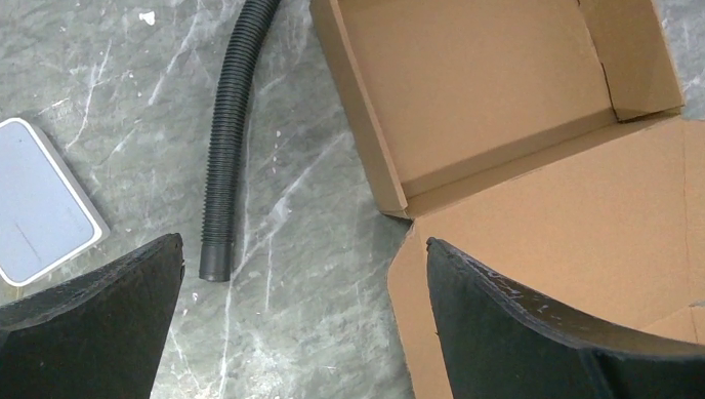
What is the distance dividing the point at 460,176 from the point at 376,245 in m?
0.096

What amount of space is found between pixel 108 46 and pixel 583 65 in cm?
41.9

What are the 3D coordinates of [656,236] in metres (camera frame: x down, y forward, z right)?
(0.032, 0.399, 0.262)

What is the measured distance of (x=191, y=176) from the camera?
33.7 centimetres

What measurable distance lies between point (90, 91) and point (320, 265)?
0.223 meters

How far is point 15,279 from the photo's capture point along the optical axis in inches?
11.18

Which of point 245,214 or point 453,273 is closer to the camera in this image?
point 453,273

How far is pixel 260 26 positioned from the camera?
335 millimetres

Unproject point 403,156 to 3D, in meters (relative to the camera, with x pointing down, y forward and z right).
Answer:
(-0.037, 0.379, 0.042)

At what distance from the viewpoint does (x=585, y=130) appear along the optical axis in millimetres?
426

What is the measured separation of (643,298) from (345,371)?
0.894 ft

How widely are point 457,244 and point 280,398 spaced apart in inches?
7.19

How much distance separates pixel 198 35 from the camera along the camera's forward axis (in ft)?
1.125

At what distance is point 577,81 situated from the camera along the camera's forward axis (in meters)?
0.426

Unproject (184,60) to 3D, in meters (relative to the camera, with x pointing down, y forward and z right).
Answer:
(-0.110, 0.339, -0.133)

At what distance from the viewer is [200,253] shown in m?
0.336

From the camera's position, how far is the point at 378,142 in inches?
12.31

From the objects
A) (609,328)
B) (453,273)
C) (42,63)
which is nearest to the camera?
(609,328)

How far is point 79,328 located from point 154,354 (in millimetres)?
44

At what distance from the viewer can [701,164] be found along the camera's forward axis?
15.34 inches

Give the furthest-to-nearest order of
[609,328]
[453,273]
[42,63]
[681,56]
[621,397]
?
1. [681,56]
2. [42,63]
3. [453,273]
4. [609,328]
5. [621,397]

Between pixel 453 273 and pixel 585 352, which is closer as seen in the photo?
pixel 585 352

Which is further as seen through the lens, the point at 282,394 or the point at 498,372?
the point at 282,394
